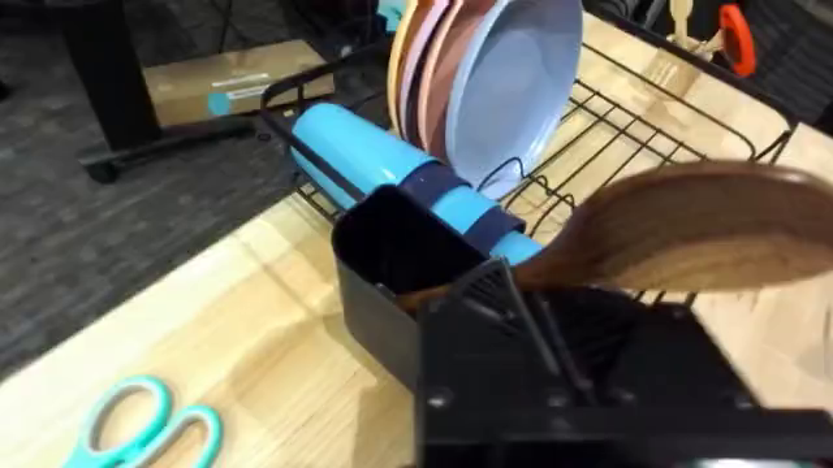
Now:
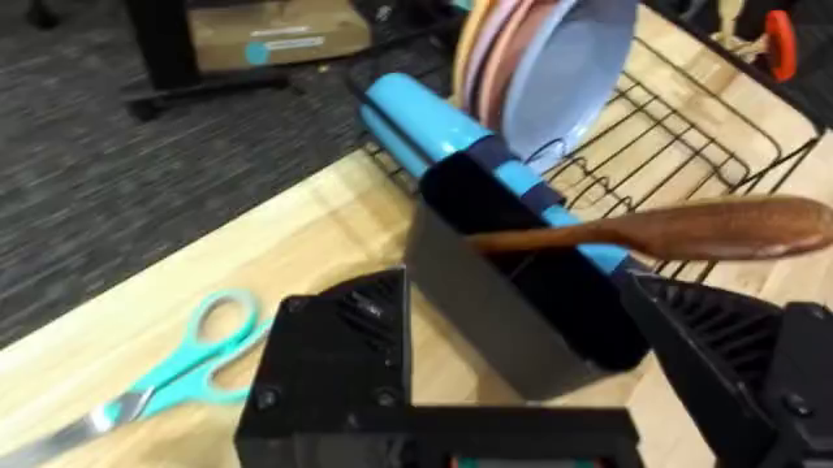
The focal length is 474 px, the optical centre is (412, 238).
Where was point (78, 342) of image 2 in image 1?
out of view
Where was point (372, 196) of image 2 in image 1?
[313, 244]
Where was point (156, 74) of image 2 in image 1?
[111, 136]
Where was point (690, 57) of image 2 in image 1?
[647, 63]
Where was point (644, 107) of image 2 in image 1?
[606, 116]
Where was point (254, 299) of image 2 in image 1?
[165, 387]
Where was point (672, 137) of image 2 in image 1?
[638, 145]
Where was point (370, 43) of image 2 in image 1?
[333, 84]
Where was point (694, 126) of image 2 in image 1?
[660, 132]
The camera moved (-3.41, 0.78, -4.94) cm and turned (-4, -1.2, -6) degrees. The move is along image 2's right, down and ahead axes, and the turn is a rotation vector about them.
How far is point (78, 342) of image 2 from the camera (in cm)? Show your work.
In image 1: out of view, so can't triangulate
Depth by eye ≈ 31.3 cm
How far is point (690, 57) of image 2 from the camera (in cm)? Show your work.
In image 1: (647, 63)
Lens distortion: small
Without the rotation = (647, 63) rotated by (4, 1.2, 6) degrees = (686, 50)
Parallax in y = 50 - 57 = -7 px, too small to triangulate
Depth by eye ≈ 66.1 cm
